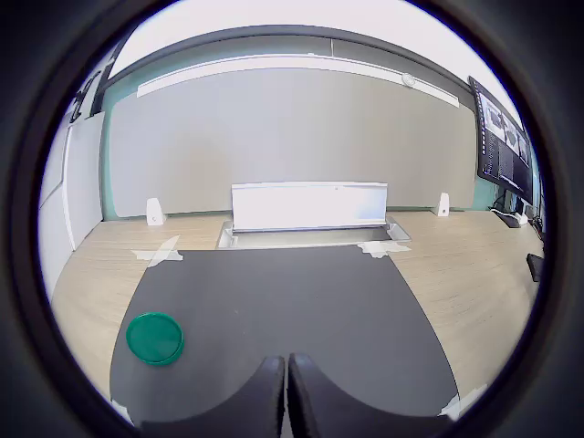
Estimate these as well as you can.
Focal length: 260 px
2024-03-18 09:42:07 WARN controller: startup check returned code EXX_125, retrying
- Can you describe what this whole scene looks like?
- A pale wooden tabletop is partly covered by a dark grey mat held down with tape, and a round green object sits on the mat's left side. Behind it are a low white panel, two small white upright pieces and a large pale partition, with a monitor at the right. Dark gripper fingers reach in from the bottom, and the whole view is framed by a dark circular edge.
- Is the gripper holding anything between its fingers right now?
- No, the gripper isn't holding anything.
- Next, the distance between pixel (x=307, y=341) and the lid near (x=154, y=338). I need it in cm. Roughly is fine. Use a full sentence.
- The Euclidean distance from pixel (x=307, y=341) to the lid near (x=154, y=338) measures 18 cm.
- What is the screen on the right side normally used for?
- Displaying a computer's output
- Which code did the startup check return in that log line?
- The startup check returned code EXX_125.
